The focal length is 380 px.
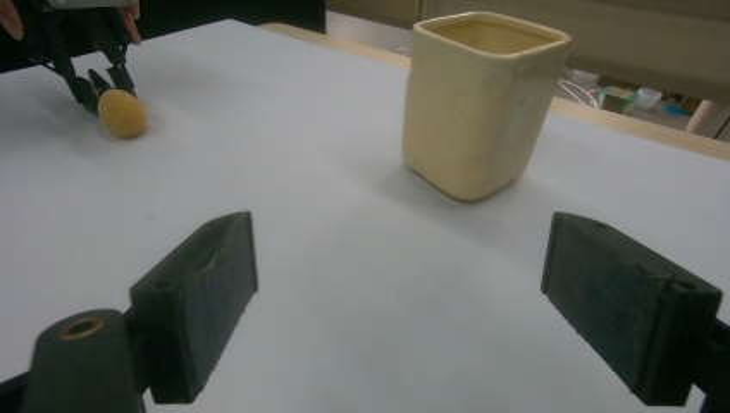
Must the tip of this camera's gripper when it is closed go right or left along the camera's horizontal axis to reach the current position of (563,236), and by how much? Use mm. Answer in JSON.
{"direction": "right", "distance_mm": 39}

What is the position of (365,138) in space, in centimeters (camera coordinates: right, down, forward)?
(0.1, -6.2, 34.5)

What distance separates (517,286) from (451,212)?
0.071 meters

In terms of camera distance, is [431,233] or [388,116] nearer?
[431,233]

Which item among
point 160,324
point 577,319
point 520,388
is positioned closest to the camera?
point 160,324

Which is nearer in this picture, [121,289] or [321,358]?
[321,358]

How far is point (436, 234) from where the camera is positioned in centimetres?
25.2

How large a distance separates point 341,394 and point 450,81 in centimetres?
18.6

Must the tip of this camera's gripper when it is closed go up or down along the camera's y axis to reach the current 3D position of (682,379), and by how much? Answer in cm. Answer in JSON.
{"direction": "down", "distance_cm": 2.5}

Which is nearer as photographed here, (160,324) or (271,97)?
(160,324)

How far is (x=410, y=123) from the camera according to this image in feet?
0.919

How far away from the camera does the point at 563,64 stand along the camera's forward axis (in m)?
0.237

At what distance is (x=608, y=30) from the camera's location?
128.0 cm

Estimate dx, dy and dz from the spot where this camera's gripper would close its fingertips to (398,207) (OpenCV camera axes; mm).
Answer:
(16, -6, 160)

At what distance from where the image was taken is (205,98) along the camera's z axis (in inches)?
16.00

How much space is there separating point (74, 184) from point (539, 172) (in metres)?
0.372

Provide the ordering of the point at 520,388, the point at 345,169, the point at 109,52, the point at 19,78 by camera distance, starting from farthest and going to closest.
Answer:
1. the point at 19,78
2. the point at 109,52
3. the point at 345,169
4. the point at 520,388

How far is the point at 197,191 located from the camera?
284 mm

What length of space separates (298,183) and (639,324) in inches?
9.81

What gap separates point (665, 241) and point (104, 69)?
1.973ft

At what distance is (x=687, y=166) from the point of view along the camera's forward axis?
329 mm

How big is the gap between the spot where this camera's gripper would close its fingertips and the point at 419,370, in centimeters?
10.2

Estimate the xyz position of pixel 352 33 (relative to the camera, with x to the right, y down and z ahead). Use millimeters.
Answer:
(-86, -1173, 2531)

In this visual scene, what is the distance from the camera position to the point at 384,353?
0.188 metres

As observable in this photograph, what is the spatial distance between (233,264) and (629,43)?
63.23 inches

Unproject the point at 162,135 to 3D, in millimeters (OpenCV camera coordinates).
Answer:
(-188, -66, 346)

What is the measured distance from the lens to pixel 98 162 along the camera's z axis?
311 mm
